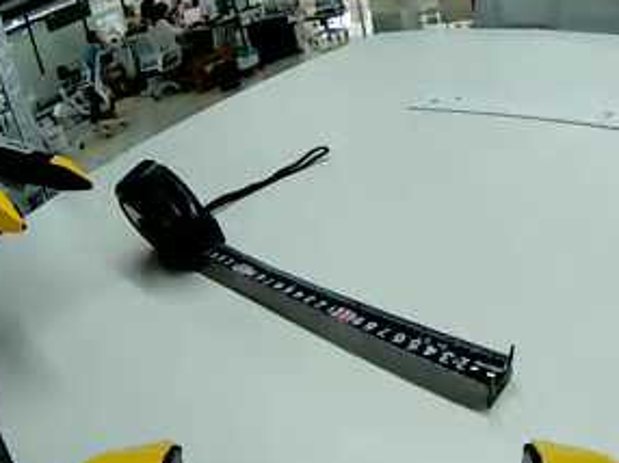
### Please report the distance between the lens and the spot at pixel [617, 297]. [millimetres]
Approximately 230 mm

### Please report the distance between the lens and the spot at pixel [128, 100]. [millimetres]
Approximately 5268 mm

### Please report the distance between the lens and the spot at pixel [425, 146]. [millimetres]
Approximately 474 mm

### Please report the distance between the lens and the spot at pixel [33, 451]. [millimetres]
Approximately 237 mm

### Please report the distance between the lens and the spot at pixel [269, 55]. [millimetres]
Approximately 4759 mm

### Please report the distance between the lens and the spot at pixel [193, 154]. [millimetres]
Approximately 638 mm

